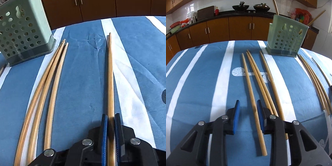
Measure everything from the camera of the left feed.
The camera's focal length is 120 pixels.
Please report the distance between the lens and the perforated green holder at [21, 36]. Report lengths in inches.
8.6 in
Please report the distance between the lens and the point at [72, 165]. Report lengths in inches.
2.3 in
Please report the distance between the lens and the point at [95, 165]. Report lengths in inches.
2.5 in
